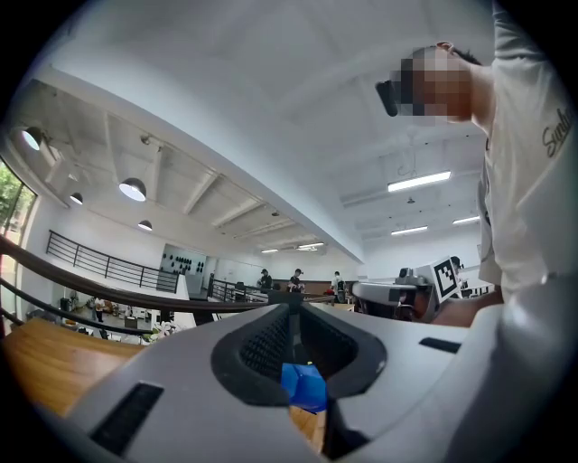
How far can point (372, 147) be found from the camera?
2329 mm

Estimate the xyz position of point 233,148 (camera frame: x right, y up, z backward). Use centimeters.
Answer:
(-57.3, 82.0, -112.5)

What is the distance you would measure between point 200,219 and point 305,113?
652.1cm

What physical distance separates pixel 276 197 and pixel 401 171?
3.294 meters

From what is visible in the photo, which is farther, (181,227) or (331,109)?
(181,227)

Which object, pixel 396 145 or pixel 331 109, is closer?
pixel 331 109

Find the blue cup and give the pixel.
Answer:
[306, 386]

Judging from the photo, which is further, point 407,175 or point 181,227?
point 181,227

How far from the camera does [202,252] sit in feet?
20.457

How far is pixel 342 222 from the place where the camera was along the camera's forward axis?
11.714 feet

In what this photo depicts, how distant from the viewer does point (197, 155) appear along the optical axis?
98.4 centimetres

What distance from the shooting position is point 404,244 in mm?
4704

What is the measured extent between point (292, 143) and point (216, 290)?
21.468 feet

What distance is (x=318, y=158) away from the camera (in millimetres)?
2792

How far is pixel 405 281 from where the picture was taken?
207 mm

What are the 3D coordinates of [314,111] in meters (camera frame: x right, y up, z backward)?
(0.371, 2.095, -1.856)

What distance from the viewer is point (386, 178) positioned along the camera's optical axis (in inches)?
118.57

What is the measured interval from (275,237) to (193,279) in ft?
17.434
